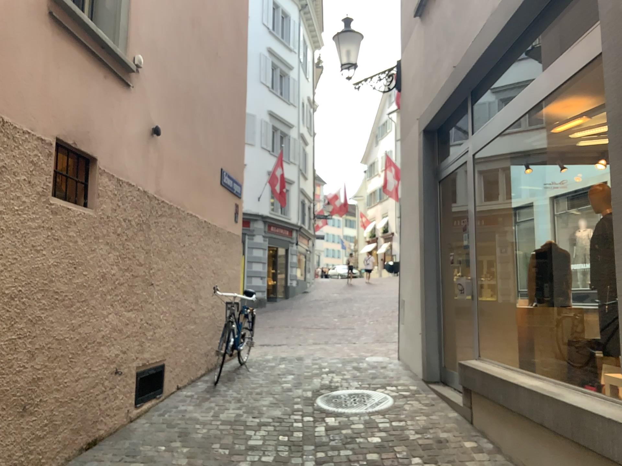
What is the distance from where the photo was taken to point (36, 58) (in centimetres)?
297

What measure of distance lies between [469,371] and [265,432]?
1596 mm

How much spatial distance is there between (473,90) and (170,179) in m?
2.82

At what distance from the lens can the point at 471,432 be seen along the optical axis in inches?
148

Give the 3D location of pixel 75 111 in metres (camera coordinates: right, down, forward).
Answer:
(-1.48, -0.78, 3.38)

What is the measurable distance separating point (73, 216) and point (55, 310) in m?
0.60

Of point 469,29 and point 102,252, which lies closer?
point 102,252

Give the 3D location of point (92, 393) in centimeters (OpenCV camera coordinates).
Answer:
(-145, 109, 357)

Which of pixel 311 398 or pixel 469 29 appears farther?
pixel 311 398

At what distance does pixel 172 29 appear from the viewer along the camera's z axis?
4887 millimetres

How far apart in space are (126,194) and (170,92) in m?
1.31

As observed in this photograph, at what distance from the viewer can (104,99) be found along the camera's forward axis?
12.3ft

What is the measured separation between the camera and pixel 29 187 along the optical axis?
2.90m

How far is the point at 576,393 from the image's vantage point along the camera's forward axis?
277 centimetres

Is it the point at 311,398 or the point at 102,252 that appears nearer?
the point at 102,252

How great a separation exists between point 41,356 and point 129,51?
96.2 inches

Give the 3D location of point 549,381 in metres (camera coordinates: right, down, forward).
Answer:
(1.42, 0.87, 3.07)

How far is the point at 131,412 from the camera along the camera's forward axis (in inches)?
162

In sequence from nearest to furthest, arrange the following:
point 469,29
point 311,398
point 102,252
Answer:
point 102,252, point 469,29, point 311,398

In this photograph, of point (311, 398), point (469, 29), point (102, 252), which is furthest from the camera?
point (311, 398)

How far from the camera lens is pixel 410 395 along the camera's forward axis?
4.87 m

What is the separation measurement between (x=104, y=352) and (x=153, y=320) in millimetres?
848

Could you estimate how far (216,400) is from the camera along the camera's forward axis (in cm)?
472
